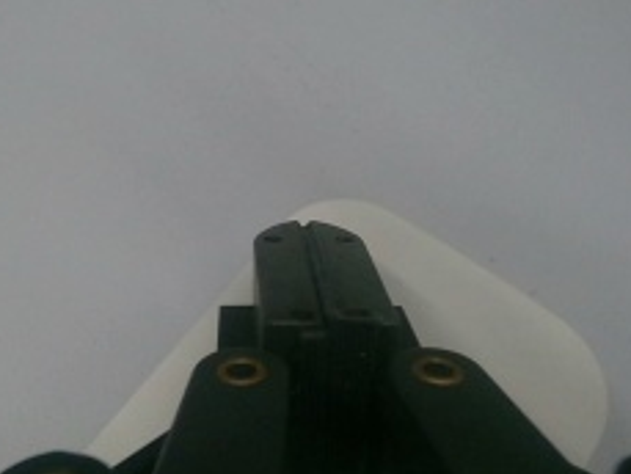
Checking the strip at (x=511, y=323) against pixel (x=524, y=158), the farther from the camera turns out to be pixel (x=524, y=158).
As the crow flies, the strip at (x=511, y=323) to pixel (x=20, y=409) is 10.5 cm.
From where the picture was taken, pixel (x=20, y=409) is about 12.7 cm away.
